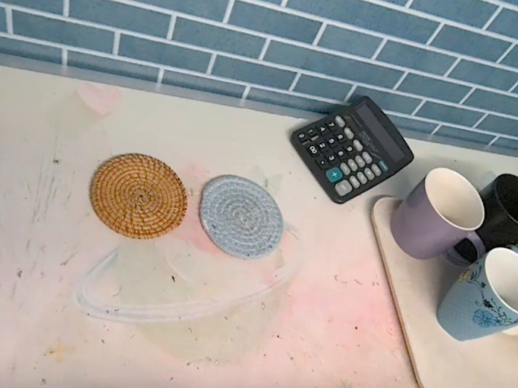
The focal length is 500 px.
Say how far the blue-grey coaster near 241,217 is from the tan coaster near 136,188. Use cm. Approx. 12.6 cm.
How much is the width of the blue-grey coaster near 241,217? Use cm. Approx. 10.7 cm.
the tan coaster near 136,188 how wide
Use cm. Approx. 10.7 cm.
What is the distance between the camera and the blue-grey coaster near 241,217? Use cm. Approx. 60.8 cm.
